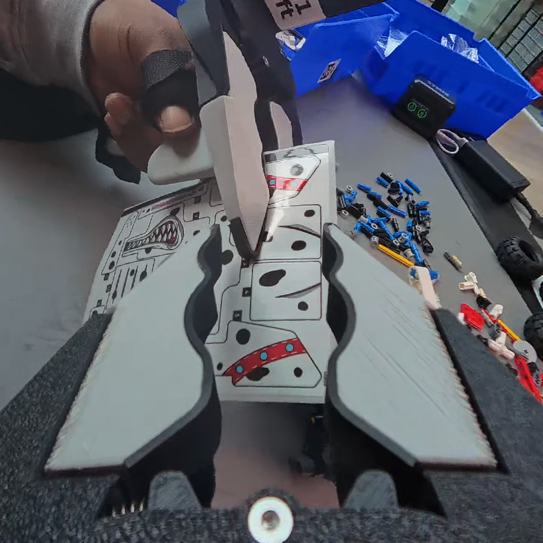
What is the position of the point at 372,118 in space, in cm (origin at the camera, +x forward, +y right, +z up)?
(56.2, 14.6, 22.2)

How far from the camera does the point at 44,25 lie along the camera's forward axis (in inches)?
9.09

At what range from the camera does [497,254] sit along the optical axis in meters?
0.461

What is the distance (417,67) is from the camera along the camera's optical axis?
583mm

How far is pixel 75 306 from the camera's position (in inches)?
8.82

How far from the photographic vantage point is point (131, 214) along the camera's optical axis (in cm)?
19.7

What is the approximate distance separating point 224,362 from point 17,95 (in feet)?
0.860

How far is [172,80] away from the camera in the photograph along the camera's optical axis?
6.86 inches

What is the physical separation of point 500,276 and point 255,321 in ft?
1.305

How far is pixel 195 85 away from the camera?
177 millimetres

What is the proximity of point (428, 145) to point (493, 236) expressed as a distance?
0.585ft

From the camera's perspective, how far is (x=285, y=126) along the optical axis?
0.214 meters

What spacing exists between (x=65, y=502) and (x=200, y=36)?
0.168 metres

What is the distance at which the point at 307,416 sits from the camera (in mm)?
241

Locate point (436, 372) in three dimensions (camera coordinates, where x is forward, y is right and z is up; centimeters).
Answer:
(7.8, 3.3, -2.0)

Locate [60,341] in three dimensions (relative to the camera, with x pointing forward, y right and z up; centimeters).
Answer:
(20.9, -11.1, -3.6)
